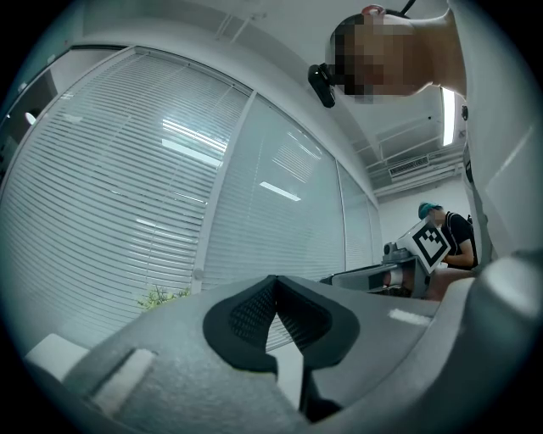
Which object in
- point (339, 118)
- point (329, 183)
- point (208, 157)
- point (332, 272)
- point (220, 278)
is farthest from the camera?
point (339, 118)

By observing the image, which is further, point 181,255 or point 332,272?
point 332,272

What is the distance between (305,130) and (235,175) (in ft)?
3.17

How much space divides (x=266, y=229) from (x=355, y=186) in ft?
5.70

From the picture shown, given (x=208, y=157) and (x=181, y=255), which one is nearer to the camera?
(x=181, y=255)

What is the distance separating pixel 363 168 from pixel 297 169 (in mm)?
2586

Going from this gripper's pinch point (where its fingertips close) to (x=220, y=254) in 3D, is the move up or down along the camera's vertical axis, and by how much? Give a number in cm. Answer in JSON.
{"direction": "down", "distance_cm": 9.0}

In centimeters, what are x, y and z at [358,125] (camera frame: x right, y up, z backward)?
(154.1, 161.6, -175.6)

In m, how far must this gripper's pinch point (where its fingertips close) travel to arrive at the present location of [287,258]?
0.55

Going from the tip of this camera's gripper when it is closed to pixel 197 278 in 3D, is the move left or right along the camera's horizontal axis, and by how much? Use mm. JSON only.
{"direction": "left", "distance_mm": 256}

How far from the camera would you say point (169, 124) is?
399mm

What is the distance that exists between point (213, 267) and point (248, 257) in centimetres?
14.4

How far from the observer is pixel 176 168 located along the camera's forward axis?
0.40 m

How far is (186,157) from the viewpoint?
432 millimetres

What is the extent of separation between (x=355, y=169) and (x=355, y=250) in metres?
1.51

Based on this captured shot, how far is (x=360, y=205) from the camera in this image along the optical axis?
1.59 m

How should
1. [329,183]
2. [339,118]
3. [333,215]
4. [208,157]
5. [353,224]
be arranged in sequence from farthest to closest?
[339,118], [353,224], [329,183], [333,215], [208,157]

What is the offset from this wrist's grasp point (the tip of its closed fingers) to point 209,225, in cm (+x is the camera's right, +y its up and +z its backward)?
(-23.1, 2.0, -32.0)

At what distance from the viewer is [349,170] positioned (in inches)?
63.04

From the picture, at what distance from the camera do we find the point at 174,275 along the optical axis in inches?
13.02

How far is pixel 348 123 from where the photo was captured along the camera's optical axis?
1.90 m

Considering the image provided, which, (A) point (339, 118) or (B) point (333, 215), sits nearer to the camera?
(B) point (333, 215)

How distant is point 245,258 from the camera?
0.50 meters

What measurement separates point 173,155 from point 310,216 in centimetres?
80.1

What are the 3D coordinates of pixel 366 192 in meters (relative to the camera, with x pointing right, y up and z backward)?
(1.766, 0.430, -2.059)

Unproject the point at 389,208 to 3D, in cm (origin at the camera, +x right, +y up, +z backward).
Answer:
(284.0, 16.7, -248.5)

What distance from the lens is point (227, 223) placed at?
19.16 inches
